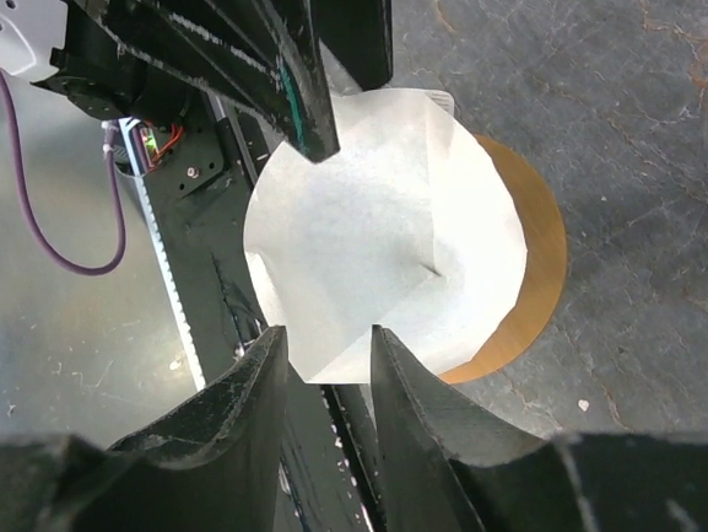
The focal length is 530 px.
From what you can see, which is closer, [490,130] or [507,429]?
[507,429]

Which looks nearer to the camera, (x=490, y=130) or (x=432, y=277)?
(x=432, y=277)

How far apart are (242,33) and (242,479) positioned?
0.411 ft

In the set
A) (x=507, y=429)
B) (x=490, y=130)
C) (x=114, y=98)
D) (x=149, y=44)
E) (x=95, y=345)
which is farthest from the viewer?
(x=95, y=345)

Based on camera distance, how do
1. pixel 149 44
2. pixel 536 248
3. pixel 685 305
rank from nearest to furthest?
pixel 149 44, pixel 536 248, pixel 685 305

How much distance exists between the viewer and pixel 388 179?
0.213 m

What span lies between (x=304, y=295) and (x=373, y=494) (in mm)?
271

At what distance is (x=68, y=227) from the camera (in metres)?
0.593

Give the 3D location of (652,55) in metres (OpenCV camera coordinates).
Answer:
(0.192, -0.135, 0.348)

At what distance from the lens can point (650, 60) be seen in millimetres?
348

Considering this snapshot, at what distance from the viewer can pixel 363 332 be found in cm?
21.4

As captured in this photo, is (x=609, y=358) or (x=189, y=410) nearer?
(x=189, y=410)

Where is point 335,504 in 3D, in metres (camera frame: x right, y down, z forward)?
(-0.015, 0.194, 0.425)

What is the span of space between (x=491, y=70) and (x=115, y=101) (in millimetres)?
300

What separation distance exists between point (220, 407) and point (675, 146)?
1.152ft

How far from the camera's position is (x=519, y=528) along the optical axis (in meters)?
0.041

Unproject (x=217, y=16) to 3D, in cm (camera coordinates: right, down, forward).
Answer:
(-3.9, -7.1, 15.0)

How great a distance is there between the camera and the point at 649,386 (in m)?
0.336

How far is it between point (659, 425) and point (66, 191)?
0.616m

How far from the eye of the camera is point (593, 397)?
0.350 m

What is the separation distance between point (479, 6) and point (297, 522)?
0.434 metres

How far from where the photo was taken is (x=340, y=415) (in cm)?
43.4

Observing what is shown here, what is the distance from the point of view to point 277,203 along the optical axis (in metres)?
0.213
